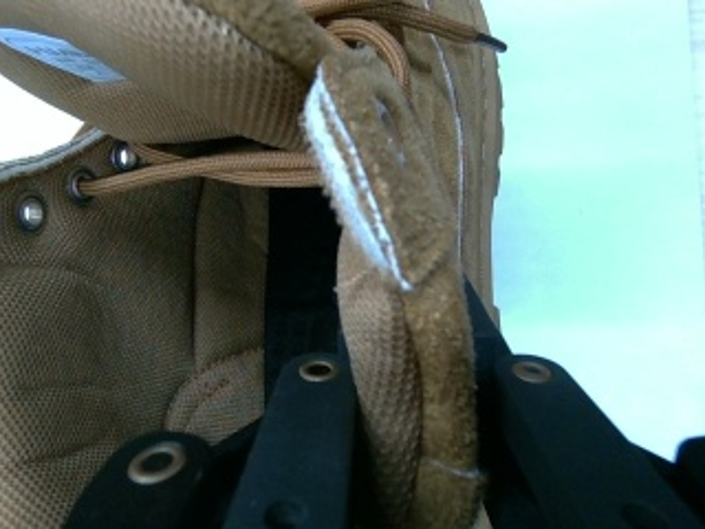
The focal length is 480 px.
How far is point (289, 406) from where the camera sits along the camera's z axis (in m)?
0.07

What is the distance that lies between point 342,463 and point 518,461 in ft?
0.08

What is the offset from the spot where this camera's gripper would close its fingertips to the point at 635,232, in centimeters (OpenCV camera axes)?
(20.5, -3.1, 24.7)

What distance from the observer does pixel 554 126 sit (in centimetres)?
38.2

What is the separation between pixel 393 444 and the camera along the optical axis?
0.224 feet

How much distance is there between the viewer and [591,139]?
373 millimetres

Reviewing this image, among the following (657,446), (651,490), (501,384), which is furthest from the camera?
(657,446)

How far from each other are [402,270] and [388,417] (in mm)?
21

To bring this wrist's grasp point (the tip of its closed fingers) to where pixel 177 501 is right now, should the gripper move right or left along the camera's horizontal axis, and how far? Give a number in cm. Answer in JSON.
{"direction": "left", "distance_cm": 2.9}

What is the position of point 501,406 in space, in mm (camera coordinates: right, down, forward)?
(22, 21, 71)

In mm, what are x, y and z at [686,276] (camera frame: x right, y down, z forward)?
(246, 9, 348)

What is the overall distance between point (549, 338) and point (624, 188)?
129mm

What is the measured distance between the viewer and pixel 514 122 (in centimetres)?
39.2

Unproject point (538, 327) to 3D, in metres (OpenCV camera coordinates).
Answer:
(0.146, 0.049, 0.375)

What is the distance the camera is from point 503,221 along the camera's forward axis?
388mm

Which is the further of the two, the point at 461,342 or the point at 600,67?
the point at 600,67

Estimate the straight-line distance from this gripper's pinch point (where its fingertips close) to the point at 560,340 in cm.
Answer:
30.4

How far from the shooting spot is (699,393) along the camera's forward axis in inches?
13.38

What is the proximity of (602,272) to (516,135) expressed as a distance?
0.420ft

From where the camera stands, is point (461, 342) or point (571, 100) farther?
point (571, 100)

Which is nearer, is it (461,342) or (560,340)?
(461,342)

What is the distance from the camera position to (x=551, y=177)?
0.38 m

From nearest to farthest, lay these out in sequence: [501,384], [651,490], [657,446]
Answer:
[651,490] → [501,384] → [657,446]

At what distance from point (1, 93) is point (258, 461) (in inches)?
27.60

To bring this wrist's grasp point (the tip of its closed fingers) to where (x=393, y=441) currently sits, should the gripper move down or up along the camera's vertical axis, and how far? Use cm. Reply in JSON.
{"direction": "down", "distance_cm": 1.9}

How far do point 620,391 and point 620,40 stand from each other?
27.2 cm

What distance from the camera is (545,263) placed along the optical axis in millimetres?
377
